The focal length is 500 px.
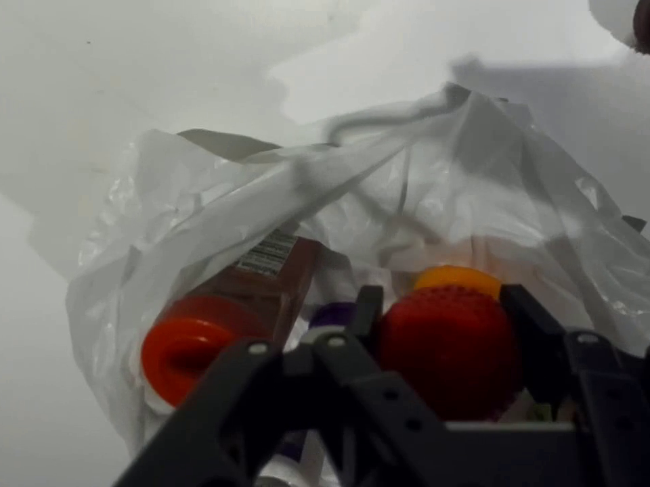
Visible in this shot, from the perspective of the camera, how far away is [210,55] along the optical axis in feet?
0.780

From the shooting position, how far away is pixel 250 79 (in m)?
0.239

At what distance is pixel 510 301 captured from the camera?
15.6cm

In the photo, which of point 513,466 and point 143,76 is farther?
point 143,76

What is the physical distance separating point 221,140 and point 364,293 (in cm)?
13.7

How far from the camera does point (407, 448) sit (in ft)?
0.264

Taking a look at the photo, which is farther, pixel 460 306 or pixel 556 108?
pixel 556 108

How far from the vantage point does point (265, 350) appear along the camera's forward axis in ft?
0.385

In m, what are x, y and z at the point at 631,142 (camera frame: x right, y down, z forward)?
(0.139, -0.046, 0.218)

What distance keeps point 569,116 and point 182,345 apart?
189mm

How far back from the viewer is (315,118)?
24.1 cm

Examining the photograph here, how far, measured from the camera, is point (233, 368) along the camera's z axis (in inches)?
4.40

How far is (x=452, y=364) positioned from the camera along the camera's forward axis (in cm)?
13.6

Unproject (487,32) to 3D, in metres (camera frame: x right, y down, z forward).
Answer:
(0.070, -0.091, 0.211)

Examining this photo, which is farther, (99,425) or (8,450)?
(8,450)

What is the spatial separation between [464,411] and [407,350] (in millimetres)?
23

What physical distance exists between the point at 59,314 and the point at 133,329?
0.170 metres

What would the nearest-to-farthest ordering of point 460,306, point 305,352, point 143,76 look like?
point 305,352 → point 460,306 → point 143,76

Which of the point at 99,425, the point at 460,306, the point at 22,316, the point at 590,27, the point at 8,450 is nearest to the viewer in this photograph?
the point at 460,306

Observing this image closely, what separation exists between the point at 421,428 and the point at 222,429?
0.120 ft

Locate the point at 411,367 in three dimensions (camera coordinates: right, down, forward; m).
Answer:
(0.025, 0.035, 0.140)

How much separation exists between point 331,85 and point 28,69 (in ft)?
0.502

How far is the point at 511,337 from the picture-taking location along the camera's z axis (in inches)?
5.58
